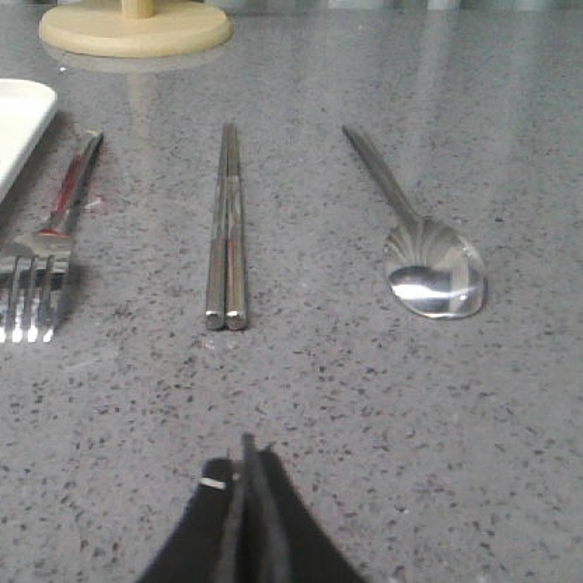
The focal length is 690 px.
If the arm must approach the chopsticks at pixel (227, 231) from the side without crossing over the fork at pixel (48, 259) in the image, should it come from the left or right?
right
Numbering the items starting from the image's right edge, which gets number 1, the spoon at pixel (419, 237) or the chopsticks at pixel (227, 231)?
the spoon
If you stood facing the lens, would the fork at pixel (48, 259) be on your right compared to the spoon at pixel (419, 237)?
yes
